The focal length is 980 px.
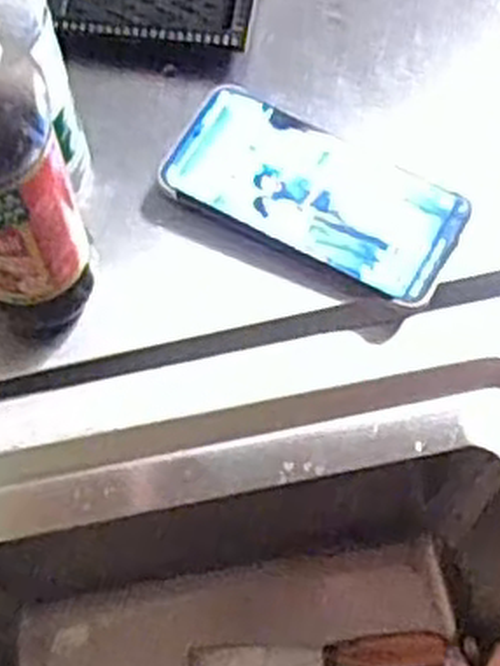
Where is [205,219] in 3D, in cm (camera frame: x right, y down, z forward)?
(-2.6, -6.5, 57.4)

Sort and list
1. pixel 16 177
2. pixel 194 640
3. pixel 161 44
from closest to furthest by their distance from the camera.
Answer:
pixel 16 177 → pixel 161 44 → pixel 194 640

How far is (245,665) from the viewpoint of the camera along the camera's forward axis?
687mm

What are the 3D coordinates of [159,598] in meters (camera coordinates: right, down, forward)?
(-0.065, 0.192, 0.692)

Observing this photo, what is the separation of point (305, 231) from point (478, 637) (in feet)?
1.06

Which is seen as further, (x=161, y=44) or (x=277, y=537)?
(x=277, y=537)

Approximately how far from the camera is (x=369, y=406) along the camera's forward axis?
0.54 meters

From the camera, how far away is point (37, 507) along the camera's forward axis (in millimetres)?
524

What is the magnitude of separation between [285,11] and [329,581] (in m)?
0.39

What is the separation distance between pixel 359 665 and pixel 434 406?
0.23m

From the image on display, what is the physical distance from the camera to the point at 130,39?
0.62 metres

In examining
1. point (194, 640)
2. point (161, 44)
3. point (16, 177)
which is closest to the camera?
point (16, 177)

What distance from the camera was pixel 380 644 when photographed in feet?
2.20

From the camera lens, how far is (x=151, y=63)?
62.5cm

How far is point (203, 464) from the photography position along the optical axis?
52.7cm

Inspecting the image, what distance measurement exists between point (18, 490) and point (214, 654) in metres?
0.24

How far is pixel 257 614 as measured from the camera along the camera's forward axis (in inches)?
27.37

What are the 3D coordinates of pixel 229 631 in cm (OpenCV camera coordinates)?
(-1.5, 21.7, 69.2)

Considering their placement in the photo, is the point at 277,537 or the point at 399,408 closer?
the point at 399,408

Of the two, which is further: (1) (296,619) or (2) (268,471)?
(1) (296,619)

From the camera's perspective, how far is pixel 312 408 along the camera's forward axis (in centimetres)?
54.0

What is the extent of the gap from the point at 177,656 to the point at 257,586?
0.252 ft

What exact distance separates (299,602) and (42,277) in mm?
335
